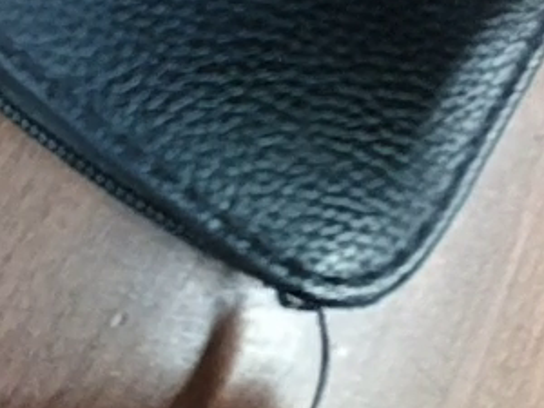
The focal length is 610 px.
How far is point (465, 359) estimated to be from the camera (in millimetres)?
125

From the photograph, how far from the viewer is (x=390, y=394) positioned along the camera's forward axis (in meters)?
0.118

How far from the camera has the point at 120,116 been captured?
7.4cm

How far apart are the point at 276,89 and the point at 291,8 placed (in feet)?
0.038

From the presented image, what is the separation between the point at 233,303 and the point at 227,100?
4.3 centimetres

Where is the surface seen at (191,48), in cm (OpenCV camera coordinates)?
(-1.0, -2.0, 7.6)

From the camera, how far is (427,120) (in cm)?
8.4

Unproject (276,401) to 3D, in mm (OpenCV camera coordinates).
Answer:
(1, 37, 110)

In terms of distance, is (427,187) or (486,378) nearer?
(427,187)

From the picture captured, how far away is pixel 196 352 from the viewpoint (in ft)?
0.343

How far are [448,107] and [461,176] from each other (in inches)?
0.40

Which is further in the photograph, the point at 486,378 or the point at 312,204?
the point at 486,378

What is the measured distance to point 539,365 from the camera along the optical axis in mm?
134

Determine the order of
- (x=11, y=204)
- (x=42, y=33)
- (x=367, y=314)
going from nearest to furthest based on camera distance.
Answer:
1. (x=42, y=33)
2. (x=11, y=204)
3. (x=367, y=314)

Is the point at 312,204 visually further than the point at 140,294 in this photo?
No

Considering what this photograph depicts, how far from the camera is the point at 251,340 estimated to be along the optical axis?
0.355ft

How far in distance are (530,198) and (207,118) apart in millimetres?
89

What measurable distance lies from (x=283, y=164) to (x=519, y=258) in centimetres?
7.8

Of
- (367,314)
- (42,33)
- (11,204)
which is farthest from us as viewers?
(367,314)

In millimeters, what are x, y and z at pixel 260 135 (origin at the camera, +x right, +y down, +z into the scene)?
(-2, -9, 79)

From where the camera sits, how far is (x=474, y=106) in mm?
85

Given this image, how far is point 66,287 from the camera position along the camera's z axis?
97 mm

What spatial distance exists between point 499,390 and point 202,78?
10.0cm
